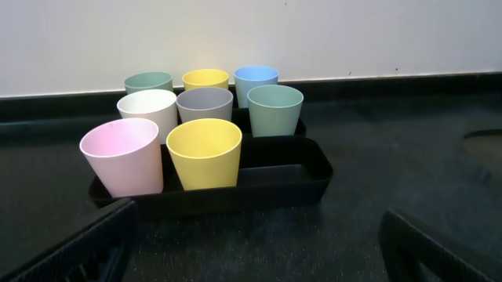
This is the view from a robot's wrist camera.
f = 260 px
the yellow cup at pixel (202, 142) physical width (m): 0.07
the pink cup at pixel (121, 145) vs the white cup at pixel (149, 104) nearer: pink cup
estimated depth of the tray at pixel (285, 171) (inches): 13
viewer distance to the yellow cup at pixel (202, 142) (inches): 12
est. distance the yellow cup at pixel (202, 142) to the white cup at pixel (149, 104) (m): 0.12
